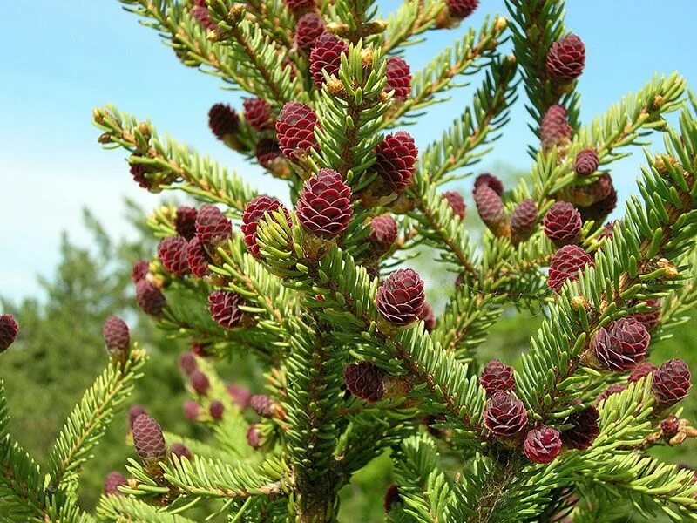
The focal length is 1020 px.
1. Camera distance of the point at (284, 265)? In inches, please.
About 12.3 in from the camera.
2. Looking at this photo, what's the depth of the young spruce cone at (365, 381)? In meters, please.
Estimated at 0.344 m.
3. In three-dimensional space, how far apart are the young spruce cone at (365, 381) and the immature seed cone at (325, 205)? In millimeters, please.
Best guess: 72 mm.
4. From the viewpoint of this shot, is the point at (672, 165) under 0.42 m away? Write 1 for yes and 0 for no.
1
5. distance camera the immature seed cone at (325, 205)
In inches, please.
Maybe 11.8 in.
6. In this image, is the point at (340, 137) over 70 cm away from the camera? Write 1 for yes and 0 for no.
0
